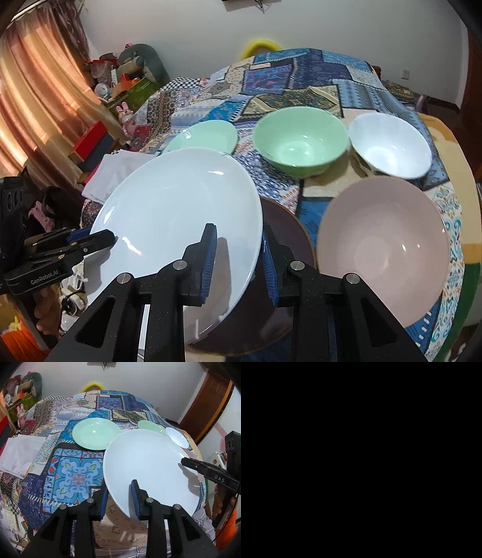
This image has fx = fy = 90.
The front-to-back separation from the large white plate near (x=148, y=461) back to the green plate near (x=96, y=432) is seventeen centimetres.
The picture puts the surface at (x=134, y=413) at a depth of fifty-four centimetres.
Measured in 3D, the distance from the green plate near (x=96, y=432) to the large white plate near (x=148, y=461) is twenty-four centimetres.
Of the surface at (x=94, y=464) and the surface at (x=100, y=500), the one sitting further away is the surface at (x=94, y=464).
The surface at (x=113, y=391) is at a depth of sixty-seven centimetres.
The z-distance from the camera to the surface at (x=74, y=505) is seventeen centimetres.
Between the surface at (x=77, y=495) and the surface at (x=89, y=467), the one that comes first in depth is the surface at (x=77, y=495).
